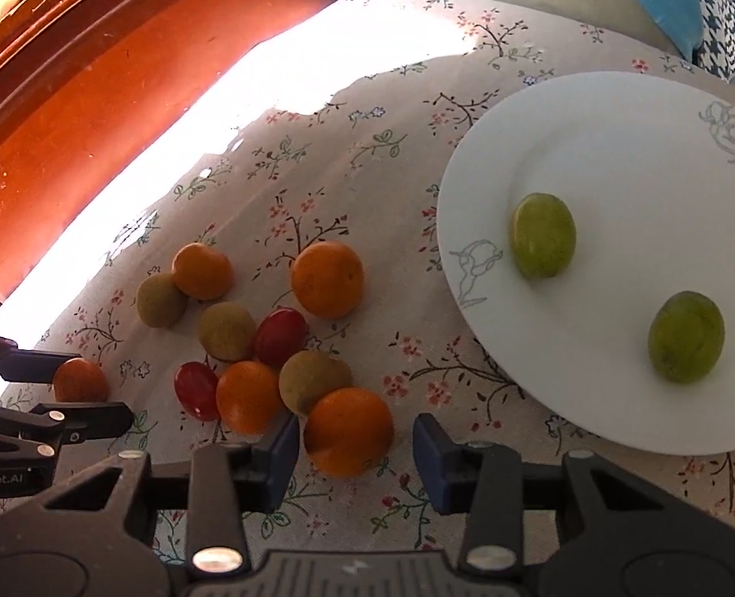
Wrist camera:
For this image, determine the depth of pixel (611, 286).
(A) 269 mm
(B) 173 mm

B

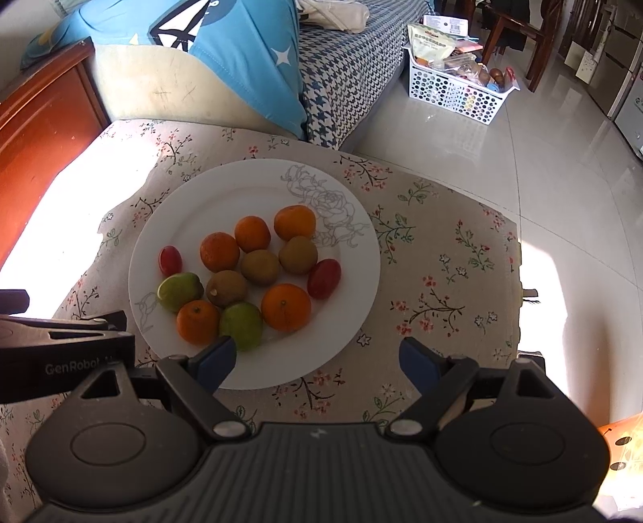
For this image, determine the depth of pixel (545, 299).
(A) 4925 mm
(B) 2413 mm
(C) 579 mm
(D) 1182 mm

C

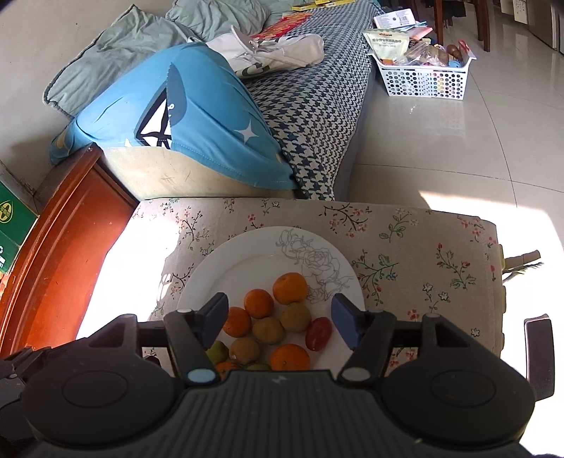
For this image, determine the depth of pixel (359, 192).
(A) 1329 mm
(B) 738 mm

B

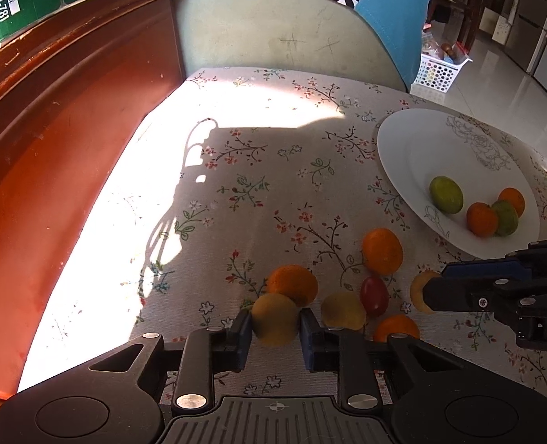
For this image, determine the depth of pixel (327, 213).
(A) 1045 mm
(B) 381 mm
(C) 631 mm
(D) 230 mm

D

